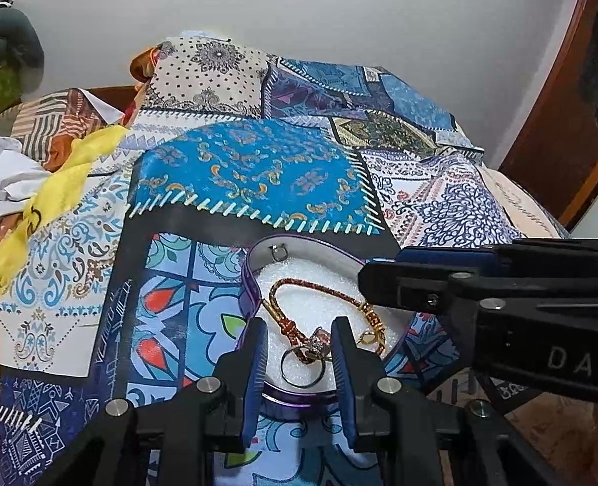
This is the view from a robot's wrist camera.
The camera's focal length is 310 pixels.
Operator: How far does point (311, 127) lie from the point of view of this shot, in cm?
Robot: 44.7 centimetres
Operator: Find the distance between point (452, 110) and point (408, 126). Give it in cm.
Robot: 147.5 centimetres
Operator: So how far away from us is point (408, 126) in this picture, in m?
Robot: 0.546 metres
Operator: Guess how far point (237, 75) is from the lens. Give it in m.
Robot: 0.509 metres
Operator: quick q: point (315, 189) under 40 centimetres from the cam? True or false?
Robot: True
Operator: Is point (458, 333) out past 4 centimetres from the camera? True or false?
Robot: True
